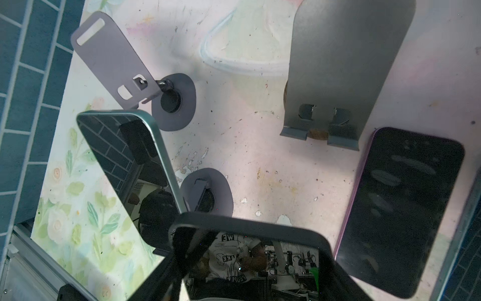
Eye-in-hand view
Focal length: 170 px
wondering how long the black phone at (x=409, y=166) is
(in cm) Somewhere around 14.7 cm.
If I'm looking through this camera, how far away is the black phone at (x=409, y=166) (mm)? I'd estimate 163 mm.
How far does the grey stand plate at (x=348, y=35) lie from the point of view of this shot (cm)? Depth: 11.3 cm.
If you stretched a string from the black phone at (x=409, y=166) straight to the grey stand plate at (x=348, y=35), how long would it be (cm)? It's about 13.3 cm.
